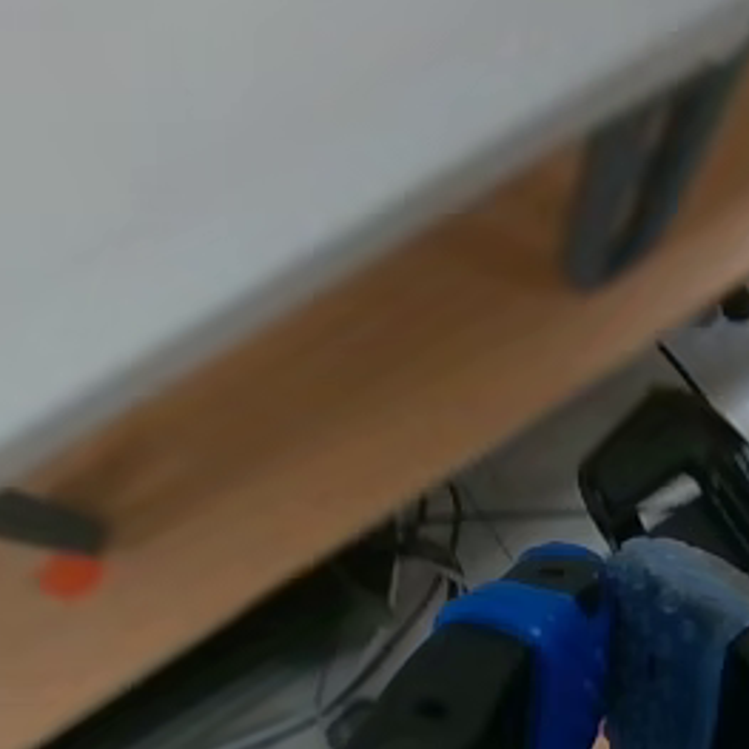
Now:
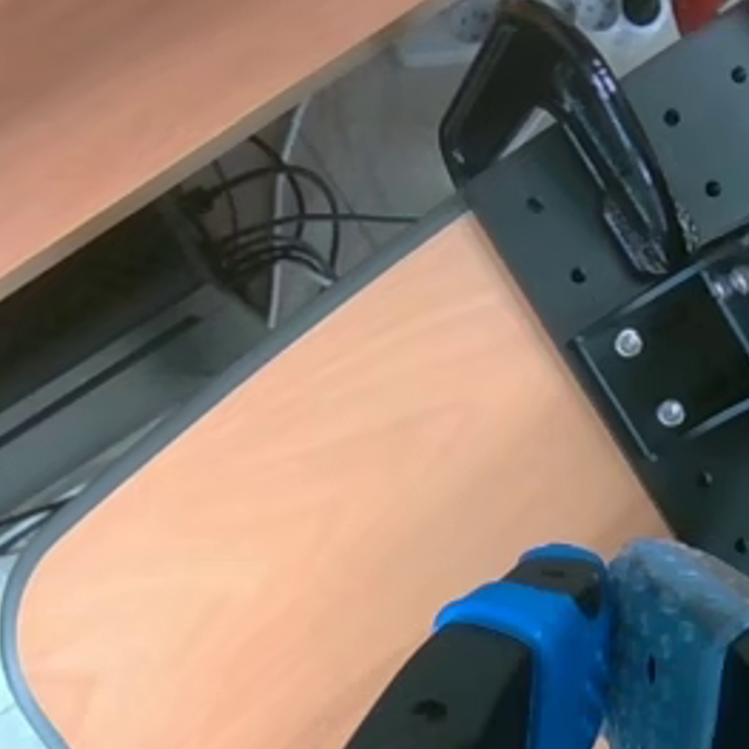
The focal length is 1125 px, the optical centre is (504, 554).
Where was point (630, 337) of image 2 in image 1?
out of view
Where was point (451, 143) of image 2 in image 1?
[592, 484]
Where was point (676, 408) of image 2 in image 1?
out of view
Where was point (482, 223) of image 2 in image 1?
hidden
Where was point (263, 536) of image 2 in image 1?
out of view
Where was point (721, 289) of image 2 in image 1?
out of view
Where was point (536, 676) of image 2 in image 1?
on the gripper
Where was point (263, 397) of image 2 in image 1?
out of view
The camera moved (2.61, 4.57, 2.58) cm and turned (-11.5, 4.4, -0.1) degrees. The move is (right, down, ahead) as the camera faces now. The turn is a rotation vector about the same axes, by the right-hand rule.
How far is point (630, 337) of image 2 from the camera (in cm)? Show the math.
Match in image 1: out of view, so can't triangulate
Depth by eye ≈ 40.7 cm
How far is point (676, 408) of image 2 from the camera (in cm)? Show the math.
Match in image 1: out of view, so can't triangulate
Depth by eye ≈ 41.2 cm
